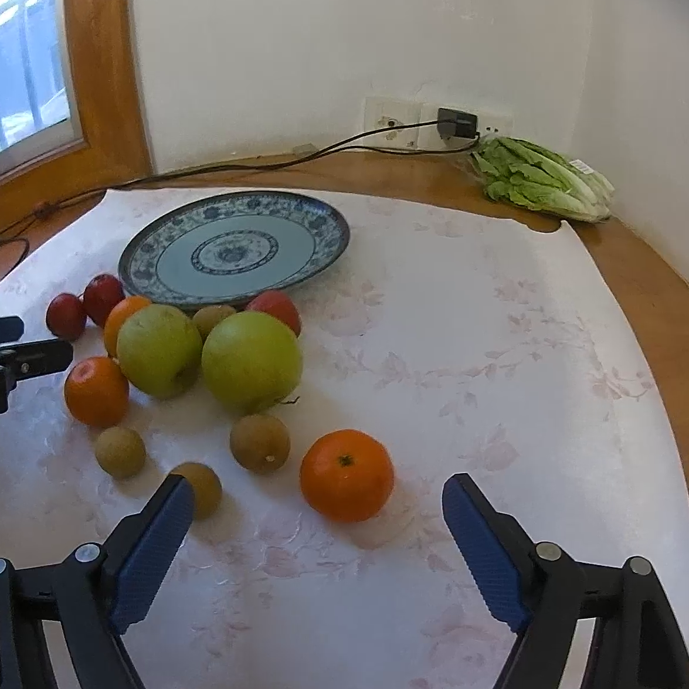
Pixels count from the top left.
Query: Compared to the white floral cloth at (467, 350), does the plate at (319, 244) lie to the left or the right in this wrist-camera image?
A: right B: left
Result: B
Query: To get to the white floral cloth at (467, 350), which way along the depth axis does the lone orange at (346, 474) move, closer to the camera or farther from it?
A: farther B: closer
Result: A
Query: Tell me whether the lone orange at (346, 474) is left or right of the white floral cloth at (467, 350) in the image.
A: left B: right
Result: A
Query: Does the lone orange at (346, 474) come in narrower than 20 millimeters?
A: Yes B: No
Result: B
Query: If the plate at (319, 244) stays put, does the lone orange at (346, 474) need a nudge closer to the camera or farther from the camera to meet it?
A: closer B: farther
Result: B
